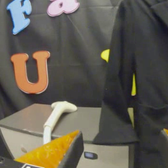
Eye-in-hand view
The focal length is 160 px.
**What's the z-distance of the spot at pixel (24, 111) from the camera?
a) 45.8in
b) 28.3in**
b

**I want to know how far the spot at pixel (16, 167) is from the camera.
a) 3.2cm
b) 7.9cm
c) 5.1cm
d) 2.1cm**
b

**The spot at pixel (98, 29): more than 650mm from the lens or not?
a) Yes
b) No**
a

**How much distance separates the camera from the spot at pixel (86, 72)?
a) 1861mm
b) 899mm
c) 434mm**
b

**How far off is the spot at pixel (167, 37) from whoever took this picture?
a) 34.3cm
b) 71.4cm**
a

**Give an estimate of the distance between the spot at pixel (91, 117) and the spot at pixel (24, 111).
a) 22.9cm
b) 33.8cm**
b

